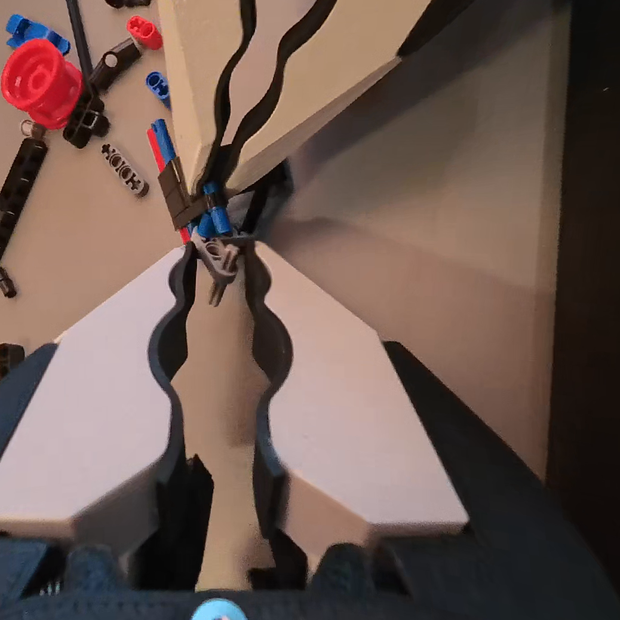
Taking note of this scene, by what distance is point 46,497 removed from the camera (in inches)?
2.40

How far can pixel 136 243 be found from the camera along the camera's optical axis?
0.179 metres

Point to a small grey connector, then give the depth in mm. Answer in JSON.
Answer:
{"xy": [218, 266], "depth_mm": 138}

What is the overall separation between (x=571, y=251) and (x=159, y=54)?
16.8cm

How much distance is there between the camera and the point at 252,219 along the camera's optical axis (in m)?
0.166

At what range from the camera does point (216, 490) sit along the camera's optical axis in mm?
157

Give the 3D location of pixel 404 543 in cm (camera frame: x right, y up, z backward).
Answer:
(1.1, -2.9, -6.5)

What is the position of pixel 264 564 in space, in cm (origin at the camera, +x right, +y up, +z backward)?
(-1.7, -7.8, -15.1)

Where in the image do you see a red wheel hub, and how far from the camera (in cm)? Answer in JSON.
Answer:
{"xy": [41, 85], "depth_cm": 18.9}

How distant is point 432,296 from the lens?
0.154 m

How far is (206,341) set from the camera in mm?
167

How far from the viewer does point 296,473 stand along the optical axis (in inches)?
2.78

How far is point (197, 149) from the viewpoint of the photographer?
12.4cm
